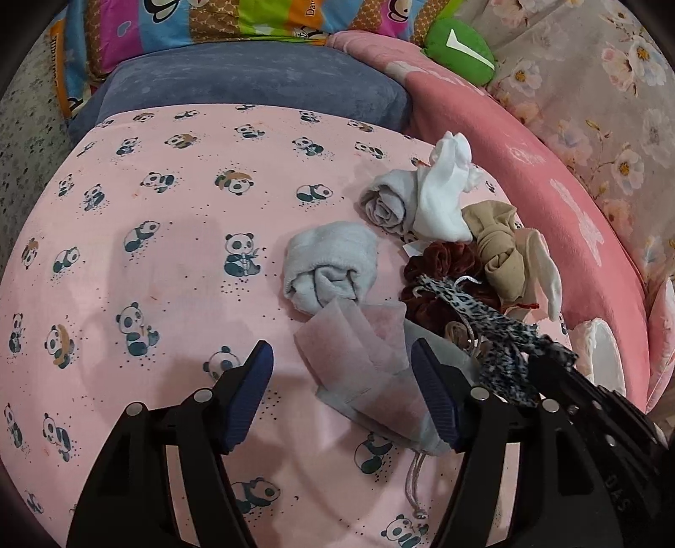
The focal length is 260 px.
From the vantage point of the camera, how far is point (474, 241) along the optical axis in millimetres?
196

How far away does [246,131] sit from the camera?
237mm

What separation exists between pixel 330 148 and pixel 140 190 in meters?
0.197

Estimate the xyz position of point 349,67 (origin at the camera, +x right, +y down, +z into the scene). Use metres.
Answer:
(0.016, -0.540, 0.511)

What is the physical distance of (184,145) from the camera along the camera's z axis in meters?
0.205

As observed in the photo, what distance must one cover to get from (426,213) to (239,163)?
169mm

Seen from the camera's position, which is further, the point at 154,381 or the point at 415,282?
the point at 415,282

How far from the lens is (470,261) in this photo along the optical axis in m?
0.175

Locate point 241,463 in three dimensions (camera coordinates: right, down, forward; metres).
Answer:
(-0.055, 0.101, 0.105)

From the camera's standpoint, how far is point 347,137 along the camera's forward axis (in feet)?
0.918

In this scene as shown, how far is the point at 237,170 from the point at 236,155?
0.083 ft

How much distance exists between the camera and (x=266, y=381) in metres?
0.105

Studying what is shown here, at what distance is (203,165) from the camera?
19.7 cm

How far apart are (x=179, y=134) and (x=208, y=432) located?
0.289m

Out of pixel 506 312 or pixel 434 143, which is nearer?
pixel 506 312

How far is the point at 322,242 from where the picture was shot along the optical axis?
14.2 cm

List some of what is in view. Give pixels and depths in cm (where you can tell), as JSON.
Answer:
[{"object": "tan knotted stocking", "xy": [498, 240], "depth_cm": 17.2}, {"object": "crumpled pink tissue", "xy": [359, 350], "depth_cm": 13.0}, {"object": "pink panda-print cloth", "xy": [127, 211], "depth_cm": 15.2}, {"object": "white sock", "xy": [443, 190], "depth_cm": 17.6}, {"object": "band", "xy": [498, 333]}]

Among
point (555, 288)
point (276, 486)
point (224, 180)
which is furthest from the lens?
point (224, 180)
